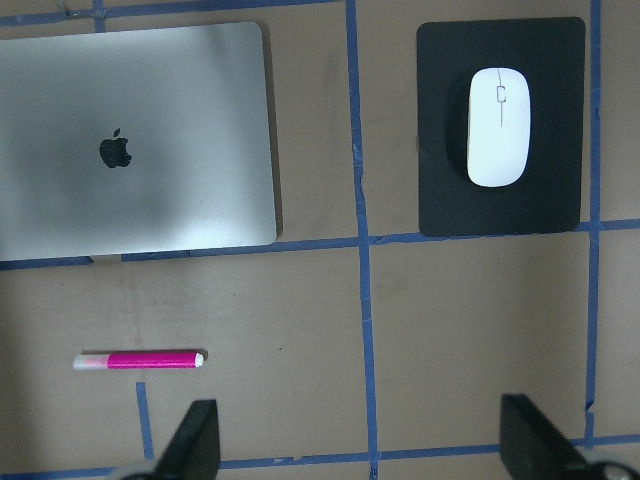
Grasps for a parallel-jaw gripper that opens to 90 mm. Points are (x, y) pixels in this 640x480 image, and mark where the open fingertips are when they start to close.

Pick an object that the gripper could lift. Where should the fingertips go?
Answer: [[453, 129], [533, 128]]

